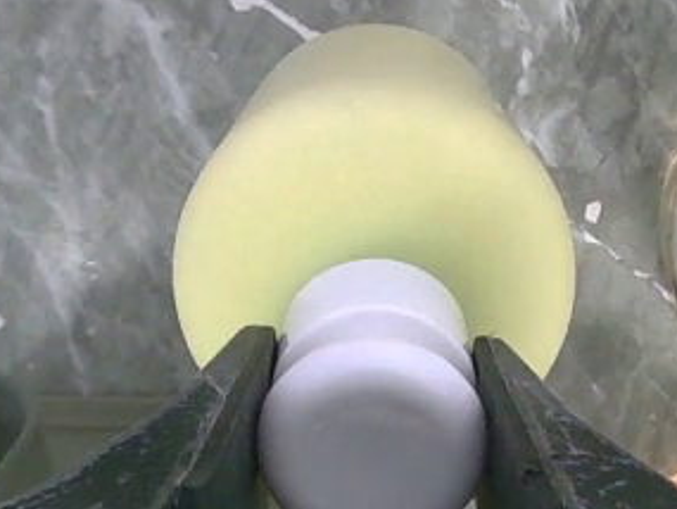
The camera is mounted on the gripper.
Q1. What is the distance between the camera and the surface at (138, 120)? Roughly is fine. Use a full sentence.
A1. In this image, the depth of the surface at (138, 120) is roughly 0.38 m.

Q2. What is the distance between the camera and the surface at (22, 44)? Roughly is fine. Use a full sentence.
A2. In this image, the depth of the surface at (22, 44) is roughly 0.38 m.

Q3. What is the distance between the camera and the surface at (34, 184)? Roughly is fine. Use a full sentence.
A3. In this image, the depth of the surface at (34, 184) is roughly 0.39 m.

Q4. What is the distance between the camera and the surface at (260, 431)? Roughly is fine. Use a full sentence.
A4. In this image, the depth of the surface at (260, 431) is roughly 0.12 m.

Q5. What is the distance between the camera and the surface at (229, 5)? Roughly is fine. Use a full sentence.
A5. In this image, the depth of the surface at (229, 5) is roughly 0.37 m.

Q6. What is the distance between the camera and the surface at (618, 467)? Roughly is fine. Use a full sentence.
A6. In this image, the depth of the surface at (618, 467) is roughly 0.09 m.

